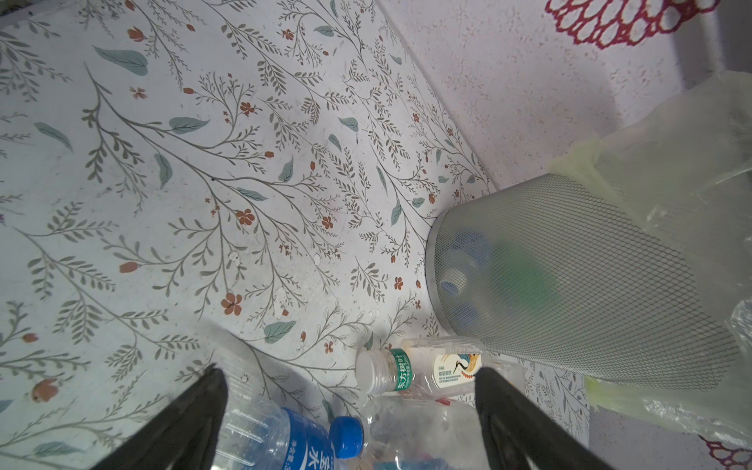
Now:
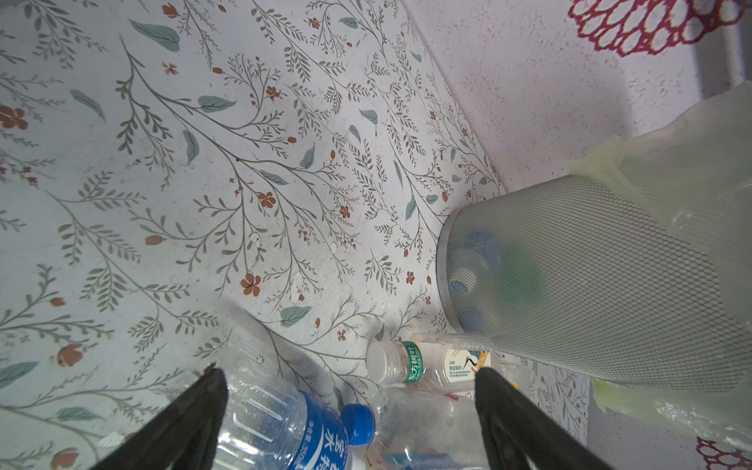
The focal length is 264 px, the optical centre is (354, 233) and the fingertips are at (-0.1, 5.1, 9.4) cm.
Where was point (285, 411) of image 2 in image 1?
[266, 432]
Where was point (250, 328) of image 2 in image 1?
[233, 348]
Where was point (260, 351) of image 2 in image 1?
[244, 370]
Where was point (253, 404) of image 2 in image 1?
[233, 429]
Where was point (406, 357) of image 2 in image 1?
[395, 366]
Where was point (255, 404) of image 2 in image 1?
[234, 429]
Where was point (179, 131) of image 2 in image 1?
[151, 155]
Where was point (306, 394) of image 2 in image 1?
[291, 412]
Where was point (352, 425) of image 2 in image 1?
[340, 439]
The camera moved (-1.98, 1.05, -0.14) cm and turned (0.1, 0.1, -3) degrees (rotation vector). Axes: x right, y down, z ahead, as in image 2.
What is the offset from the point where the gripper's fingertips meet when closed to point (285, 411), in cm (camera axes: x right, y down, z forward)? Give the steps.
Match in image 1: (266, 432)
Lens distortion: small
With the camera's turn undone = (266, 432) rotated by (-0.1, -0.1, 3) degrees = (255, 428)
Disparity in x = 255 - 285 = -30 px
Pixels from centre = 255 - 354 = -99 px
Depth = (focal length * move right - pixels from centre * move ahead) / disparity = (264 * (-1.98) - (-99) * (-0.14)) / (-30) = (-522.72 - 13.86) / (-30) = -536.58 / (-30) = 17.9 cm
Right of the camera ~ -4.6 cm
Down from the camera ~ 11.3 cm
Offset = (right, down, depth) - fingertips = (-4.6, 11.3, 17.9) - (-0.1, 5.1, 9.4) = (-4.5, 6.2, 8.5) cm
Would closing now pinch that exact spot? no
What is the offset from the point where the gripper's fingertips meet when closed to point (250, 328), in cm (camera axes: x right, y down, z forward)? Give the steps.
Match in image 1: (233, 348)
Lens distortion: small
With the camera's turn undone = (233, 348) rotated by (-0.1, -0.1, 3) degrees = (226, 342)
Disparity in x = 226 - 250 = -24 px
Pixels from centre = 226 - 354 = -128 px
Depth = (focal length * move right - pixels from centre * move ahead) / disparity = (264 * (-1.98) - (-128) * (-0.14)) / (-24) = (-522.72 - 17.92) / (-24) = -540.64 / (-24) = 22.5 cm
Right of the camera ~ -8.8 cm
Down from the camera ~ 7.6 cm
Offset = (right, down, depth) - fingertips = (-8.8, 7.6, 22.5) - (-0.1, 5.1, 9.4) = (-8.7, 2.5, 13.1) cm
Would closing now pinch that exact spot? no
